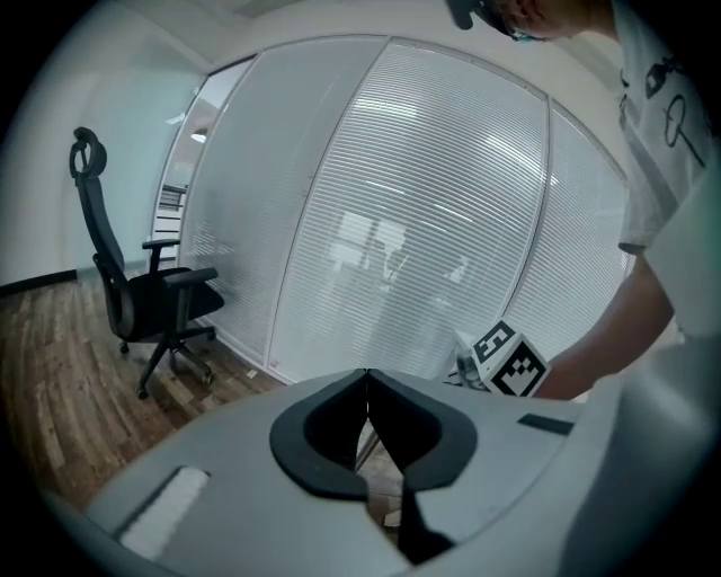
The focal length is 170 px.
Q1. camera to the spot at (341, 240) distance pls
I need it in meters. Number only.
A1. 0.776

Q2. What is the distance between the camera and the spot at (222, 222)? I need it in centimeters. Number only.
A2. 88.1

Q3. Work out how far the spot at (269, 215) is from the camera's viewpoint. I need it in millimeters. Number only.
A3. 813

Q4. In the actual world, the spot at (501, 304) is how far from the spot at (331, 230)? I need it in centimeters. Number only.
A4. 90.3

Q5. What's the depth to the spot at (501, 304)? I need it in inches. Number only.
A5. 27.2

